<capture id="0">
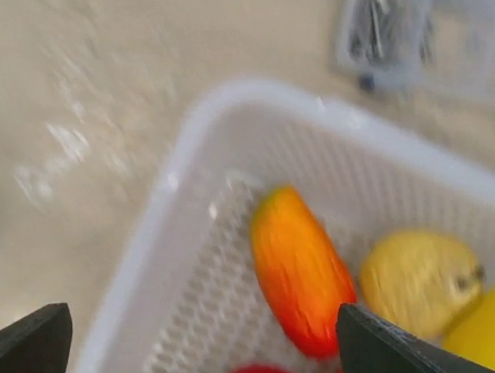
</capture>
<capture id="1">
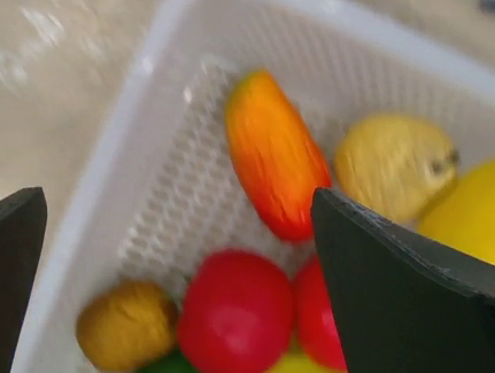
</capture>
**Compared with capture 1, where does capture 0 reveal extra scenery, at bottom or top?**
Top

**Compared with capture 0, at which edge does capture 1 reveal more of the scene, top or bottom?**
Bottom

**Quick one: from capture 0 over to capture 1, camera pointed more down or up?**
Down

